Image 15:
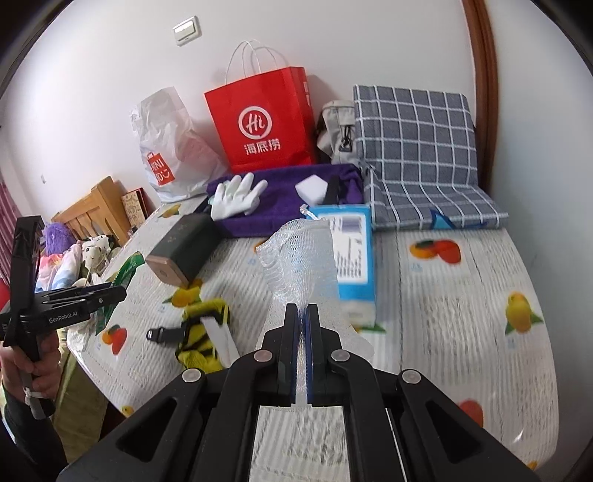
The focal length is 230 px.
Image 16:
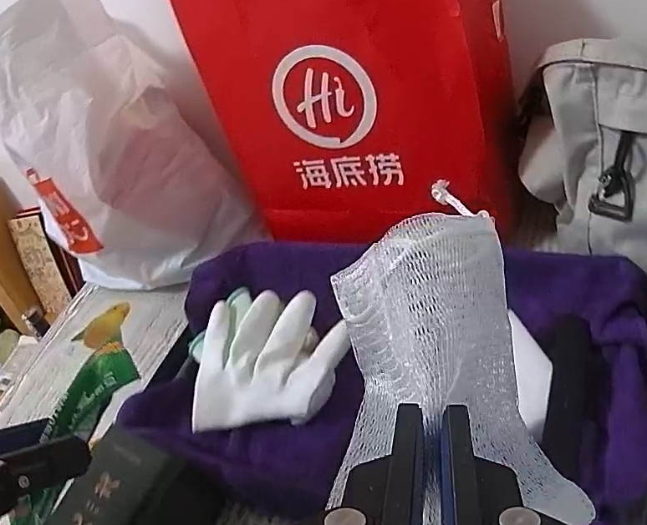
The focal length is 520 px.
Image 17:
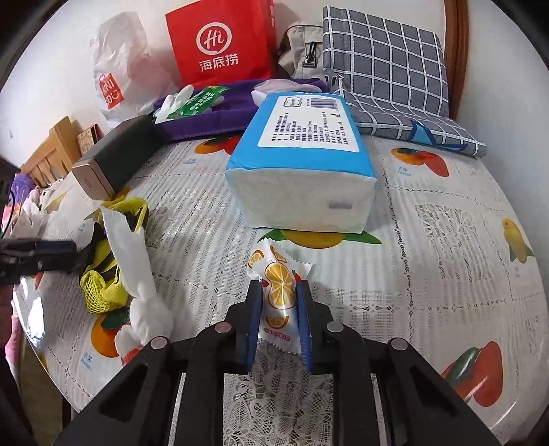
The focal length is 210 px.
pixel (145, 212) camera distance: 15.4 cm
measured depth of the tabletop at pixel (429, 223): 14.9 cm
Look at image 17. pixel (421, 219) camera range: 15.2 cm
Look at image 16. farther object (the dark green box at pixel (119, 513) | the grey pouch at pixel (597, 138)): the grey pouch
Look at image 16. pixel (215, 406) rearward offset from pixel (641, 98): 6.9 cm
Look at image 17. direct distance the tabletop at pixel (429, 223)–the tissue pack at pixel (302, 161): 12.6 cm
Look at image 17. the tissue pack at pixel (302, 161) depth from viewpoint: 11.3 cm
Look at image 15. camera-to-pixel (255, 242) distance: 39.1 cm
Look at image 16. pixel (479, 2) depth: 31.6 cm
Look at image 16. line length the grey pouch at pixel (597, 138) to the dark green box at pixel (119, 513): 39.2 cm
